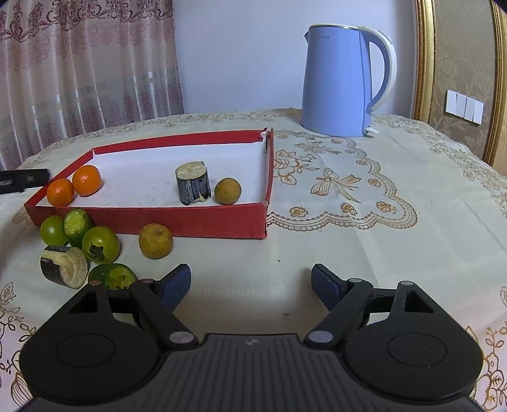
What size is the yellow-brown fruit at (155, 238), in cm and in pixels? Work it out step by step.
Real span ≈ 2.8 cm
Endpoints: (155, 223), (155, 259)
Apparent span = 259 - 223 = 36 px
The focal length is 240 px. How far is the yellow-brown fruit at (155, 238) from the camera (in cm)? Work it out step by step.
Distance = focal length * real span / apparent span = 240 * 2.8 / 36 = 18.7 cm
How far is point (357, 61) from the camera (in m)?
0.346
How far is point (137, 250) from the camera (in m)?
0.190
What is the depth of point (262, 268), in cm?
17.2
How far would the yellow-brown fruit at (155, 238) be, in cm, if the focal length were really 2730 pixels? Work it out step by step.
Distance = focal length * real span / apparent span = 2730 * 2.8 / 36 = 212.3 cm
